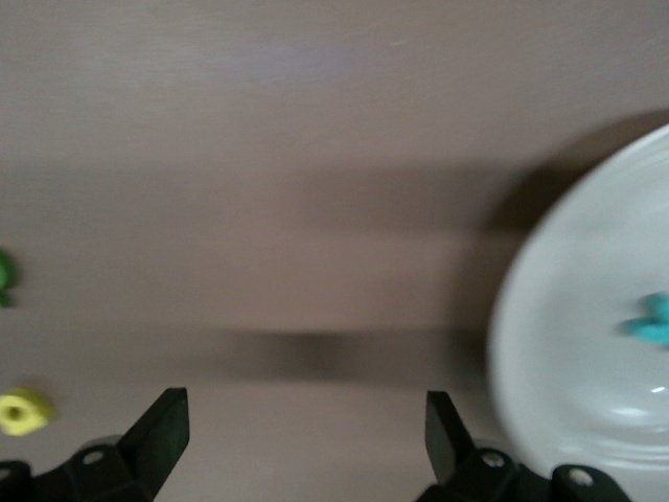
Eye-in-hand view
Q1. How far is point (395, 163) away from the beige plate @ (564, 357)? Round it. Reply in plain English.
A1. approx 0.13 m

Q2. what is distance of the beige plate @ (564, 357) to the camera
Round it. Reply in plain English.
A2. About 0.20 m from the camera.

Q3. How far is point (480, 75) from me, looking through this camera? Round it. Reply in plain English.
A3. Somewhere near 0.17 m.

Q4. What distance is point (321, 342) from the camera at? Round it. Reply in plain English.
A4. Depth: 0.21 m.

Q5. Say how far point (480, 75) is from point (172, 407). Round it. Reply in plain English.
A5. Just about 0.17 m.

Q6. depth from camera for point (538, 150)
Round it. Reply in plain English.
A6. Around 0.17 m.

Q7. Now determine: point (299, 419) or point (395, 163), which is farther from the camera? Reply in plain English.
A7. Looks like point (299, 419).

